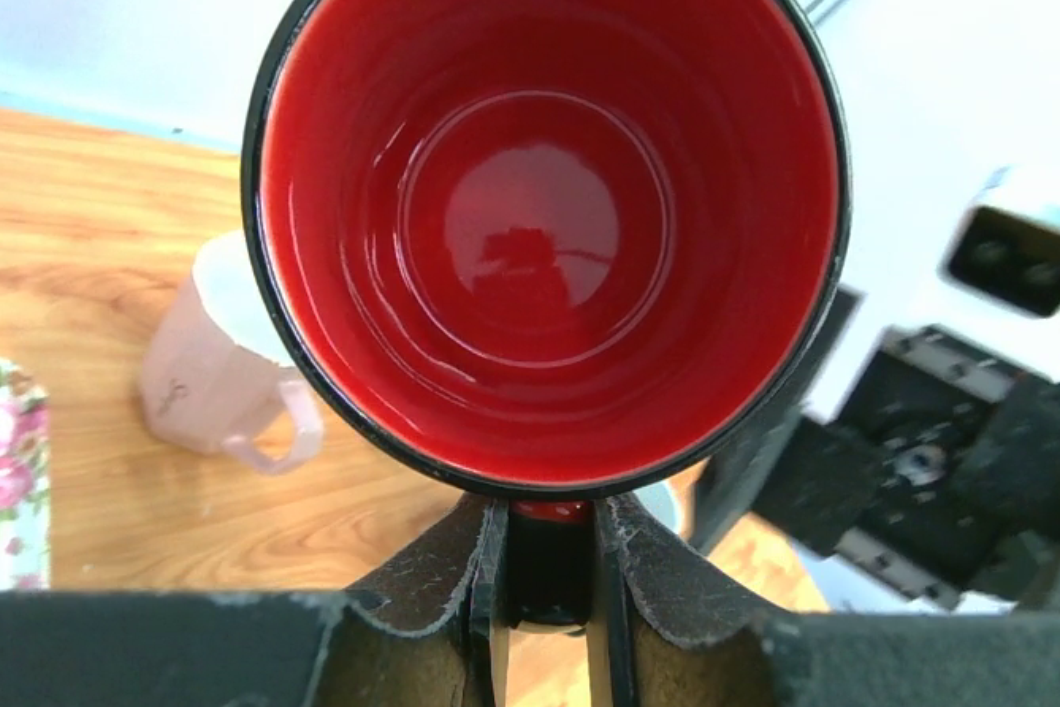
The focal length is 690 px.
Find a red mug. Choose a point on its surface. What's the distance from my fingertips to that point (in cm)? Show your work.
Where the fingertips would meet: pixel (550, 465), depth: about 14.9 cm
Red mug: pixel (547, 168), depth: about 14.1 cm
Ahead = object depth - fingertip depth = 14.1 - 14.9 = -0.8 cm
Right of the fingertips: about -0.1 cm
Down from the fingertips: about -6.2 cm
Total distance = sqrt(ahead^2 + right^2 + down^2) = sqrt((-0.8)^2 + (-0.1)^2 + (-6.2)^2) = 6.3 cm
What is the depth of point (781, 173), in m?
0.111
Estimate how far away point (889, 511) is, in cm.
26.4
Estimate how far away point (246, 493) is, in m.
0.396
